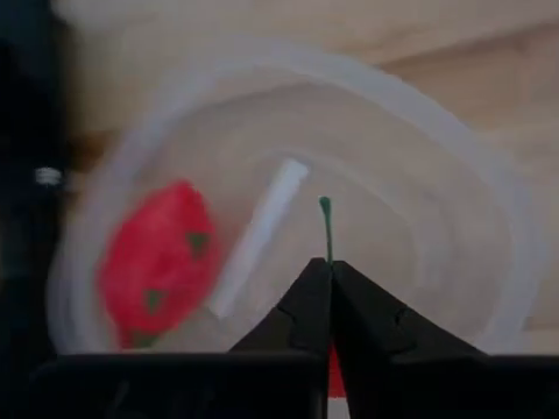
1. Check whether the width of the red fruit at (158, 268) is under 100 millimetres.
yes
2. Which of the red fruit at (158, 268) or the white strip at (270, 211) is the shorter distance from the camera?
red fruit
